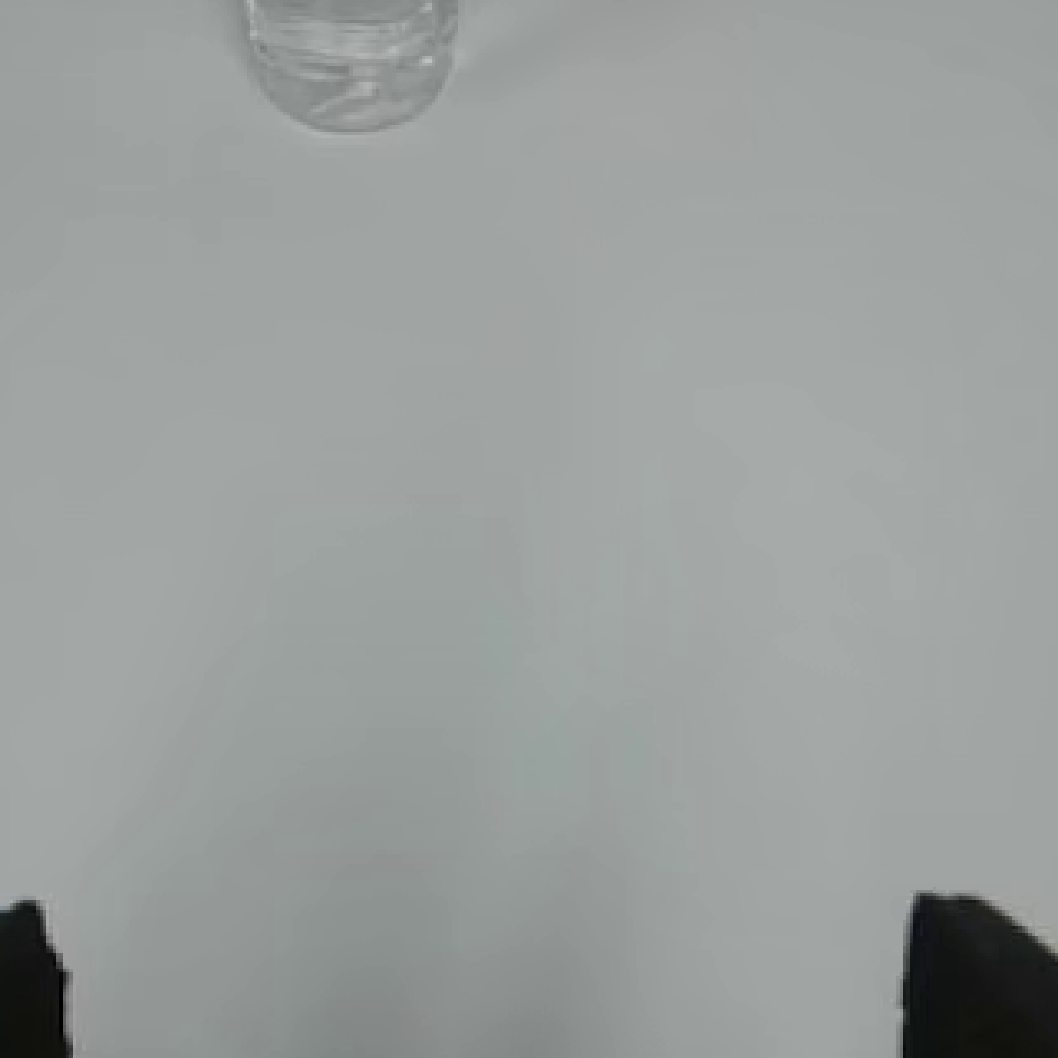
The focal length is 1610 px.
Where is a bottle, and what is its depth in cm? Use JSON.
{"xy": [347, 24], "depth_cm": 48.1}
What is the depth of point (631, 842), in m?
0.38
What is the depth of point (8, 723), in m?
0.39
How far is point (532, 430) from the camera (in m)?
0.44
